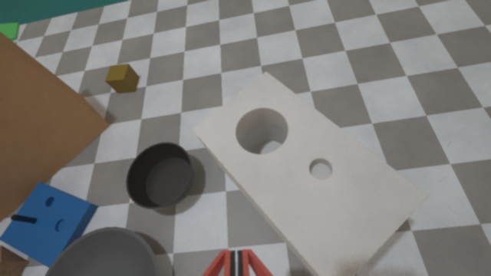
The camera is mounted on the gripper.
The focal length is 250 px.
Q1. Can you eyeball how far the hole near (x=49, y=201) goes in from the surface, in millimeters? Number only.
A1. 7

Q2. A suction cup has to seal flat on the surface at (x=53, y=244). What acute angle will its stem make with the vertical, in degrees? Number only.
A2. 0

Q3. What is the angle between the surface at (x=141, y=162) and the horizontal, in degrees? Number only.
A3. 78

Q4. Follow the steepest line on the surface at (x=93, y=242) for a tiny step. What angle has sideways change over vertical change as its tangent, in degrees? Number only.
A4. 42

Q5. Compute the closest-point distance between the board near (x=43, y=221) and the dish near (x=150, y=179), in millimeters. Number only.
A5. 49

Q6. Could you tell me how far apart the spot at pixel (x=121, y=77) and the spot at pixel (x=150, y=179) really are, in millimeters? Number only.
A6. 135

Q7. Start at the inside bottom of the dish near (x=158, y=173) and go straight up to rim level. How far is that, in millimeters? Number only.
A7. 22

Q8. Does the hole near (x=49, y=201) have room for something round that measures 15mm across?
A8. No

